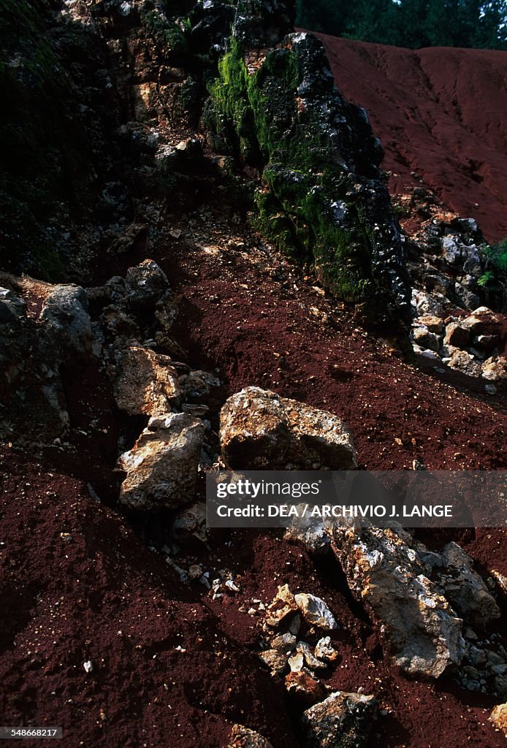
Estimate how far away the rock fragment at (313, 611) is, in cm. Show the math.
Endpoints: (304, 593), (327, 630)
Real span ~ 33.9 cm
Span in pixels = sqrt((327 - 304)**2 + (630 - 593)**2) = 44 px
Focal length ~ 530 px
Depth = focal length * real span / span in pixels = 530 * 33.9 / 44 = 408.3 cm
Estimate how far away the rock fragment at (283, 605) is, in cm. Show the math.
Endpoints: (264, 620), (294, 596)
Real span ~ 29.2 cm
Span in pixels = sqrt((294 - 264)**2 + (620 - 596)**2) = 38 px
Depth = focal length * real span / span in pixels = 530 * 29.2 / 38 = 407.3 cm
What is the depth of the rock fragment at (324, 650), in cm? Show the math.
Endpoints: (327, 636), (327, 661)
Real span ~ 18.8 cm
Span in pixels = 661 - 636 = 25 px
Depth = focal length * real span / span in pixels = 530 * 18.8 / 25 = 398.6 cm
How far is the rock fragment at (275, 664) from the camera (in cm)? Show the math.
Endpoints: (266, 650), (283, 674)
Real span ~ 20.7 cm
Span in pixels = sqrt((283 - 266)**2 + (674 - 650)**2) = 29 px
Depth = focal length * real span / span in pixels = 530 * 20.7 / 29 = 378.3 cm
